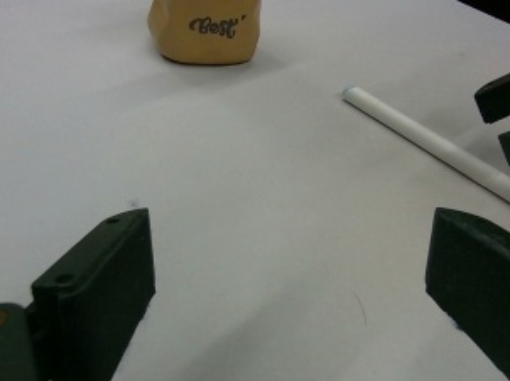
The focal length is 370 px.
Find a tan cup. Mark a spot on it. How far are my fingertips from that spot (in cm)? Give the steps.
Where the fingertips would meet: at (294, 223), depth ~ 11.2 cm
Tan cup: at (203, 29), depth ~ 25.2 cm
Forward = object depth - fingertip depth = 25.2 - 11.2 = 14.0 cm
Right of the fingertips ~ -5.0 cm
Down from the fingertips ~ -12.6 cm
Total distance = sqrt(forward**2 + right**2 + down**2) = sqrt(14.0**2 + (-5.0)**2 + (-12.6)**2) = 19.5 cm
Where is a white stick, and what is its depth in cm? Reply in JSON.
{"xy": [451, 155], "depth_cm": 23.9}
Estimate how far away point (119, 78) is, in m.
0.25
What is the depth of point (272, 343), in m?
0.15
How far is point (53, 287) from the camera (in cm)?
6.3
